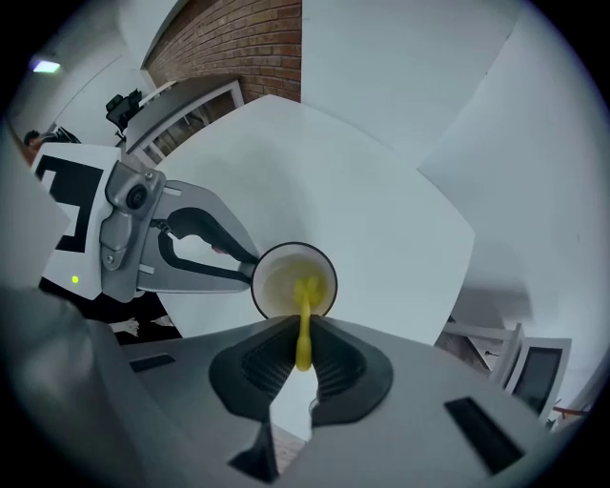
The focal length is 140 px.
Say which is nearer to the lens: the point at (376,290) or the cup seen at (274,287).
The cup seen at (274,287).

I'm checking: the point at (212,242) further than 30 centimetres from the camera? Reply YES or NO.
NO.

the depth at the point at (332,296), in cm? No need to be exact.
Around 14 centimetres.

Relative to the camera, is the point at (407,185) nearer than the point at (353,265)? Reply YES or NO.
NO.

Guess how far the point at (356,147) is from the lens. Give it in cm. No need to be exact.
Around 29 centimetres.

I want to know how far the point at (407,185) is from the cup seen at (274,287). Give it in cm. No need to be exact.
Around 33 centimetres.

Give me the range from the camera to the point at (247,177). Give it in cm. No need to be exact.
Around 26 centimetres.

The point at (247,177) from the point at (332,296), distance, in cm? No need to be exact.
Around 27 centimetres.

